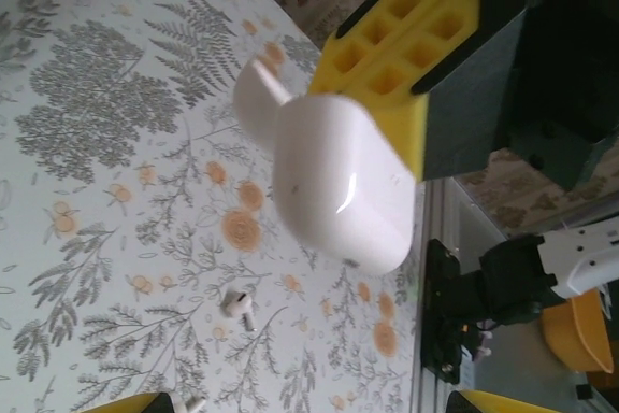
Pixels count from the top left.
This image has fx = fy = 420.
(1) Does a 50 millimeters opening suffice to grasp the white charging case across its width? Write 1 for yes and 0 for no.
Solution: 1
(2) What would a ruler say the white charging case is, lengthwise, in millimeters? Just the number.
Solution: 66
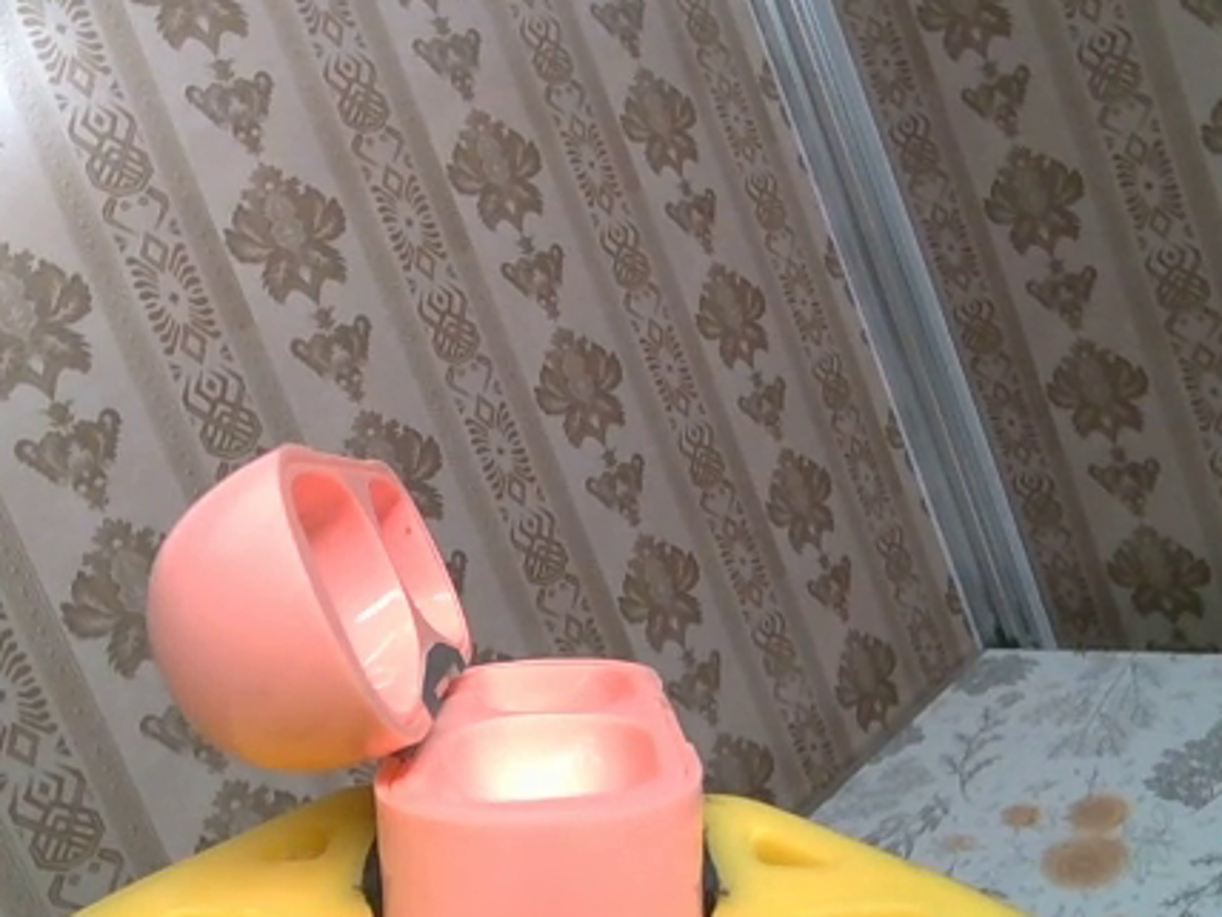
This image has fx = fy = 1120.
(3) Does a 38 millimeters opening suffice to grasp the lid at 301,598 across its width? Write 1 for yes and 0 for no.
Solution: 1
